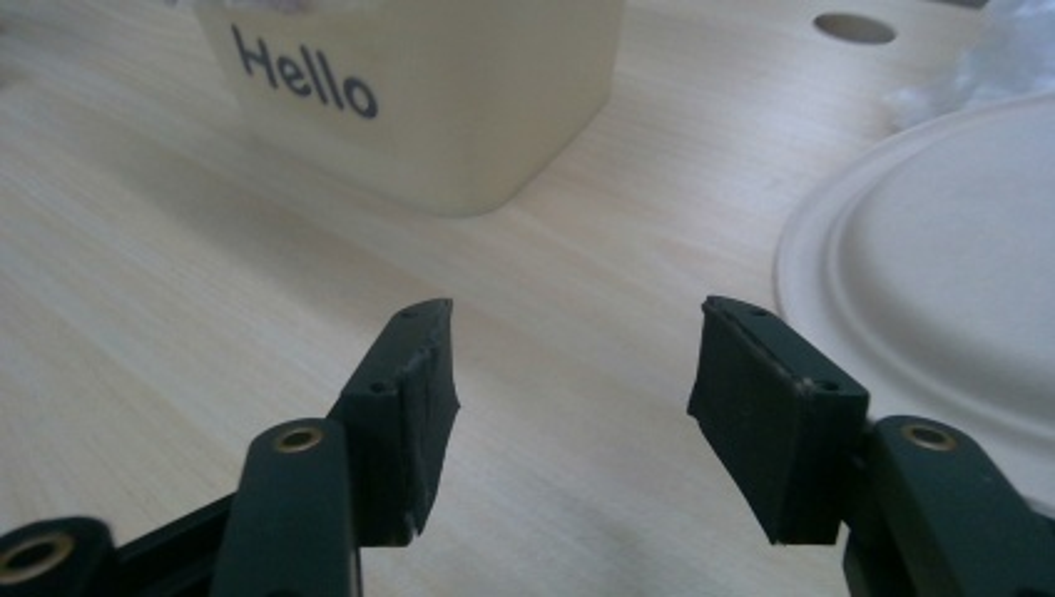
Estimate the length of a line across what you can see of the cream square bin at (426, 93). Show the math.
True size ~ 16.1 cm
Edge pixels: (242, 106), (600, 106)
Apparent size = 600 - 242 = 358 px
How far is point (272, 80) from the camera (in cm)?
21.2
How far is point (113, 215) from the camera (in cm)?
21.7
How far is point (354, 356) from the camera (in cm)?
17.3
